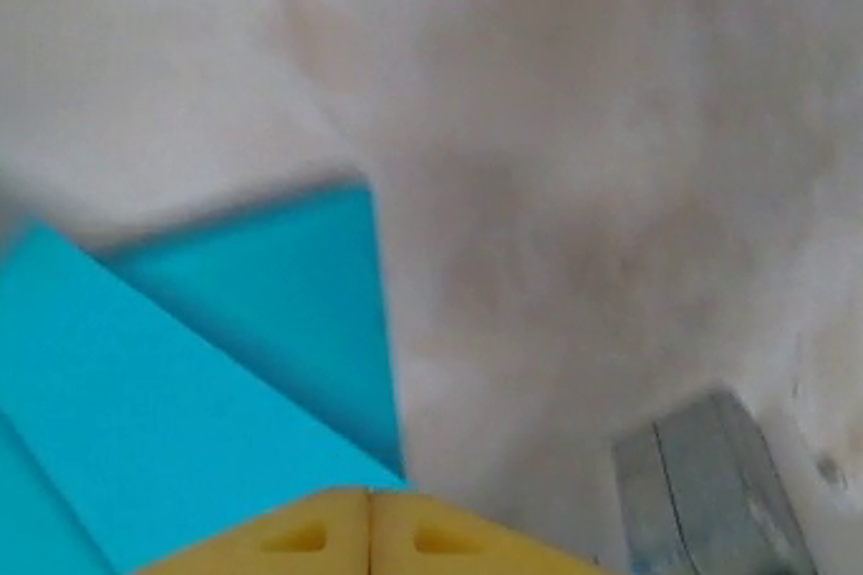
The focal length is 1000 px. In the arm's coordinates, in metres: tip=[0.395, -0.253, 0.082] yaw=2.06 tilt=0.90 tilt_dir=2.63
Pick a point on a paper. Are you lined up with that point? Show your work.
Paper: at (76, 427)
Going straight down, the gripper lands at: (47, 421)
Offset right in the image ≈ 0.005 m
Offset up in the image ≈ -0.001 m
Image right, in the arm's axes = (cos(yaw), sin(yaw)) = (cos(2.06), sin(2.06)) = (-0.470, 0.883)
Image up, in the arm's axes = (-sin(yaw), cos(yaw)) = (-0.883, -0.470)
Move = offset right · image right + offset up · image up = 0.005 · (-0.470, 0.883) + (-0.001) · (-0.883, -0.470) = (-0.001, 0.005) m
Goal = tip + move = (0.395, -0.253) + (-0.001, 0.005) = (0.394, -0.248) m
Length of the move = √((-0.001)² + 0.005²) = 0.005 m
Lined up (within 0.02 m)? 0.005 < 0.02, so yes
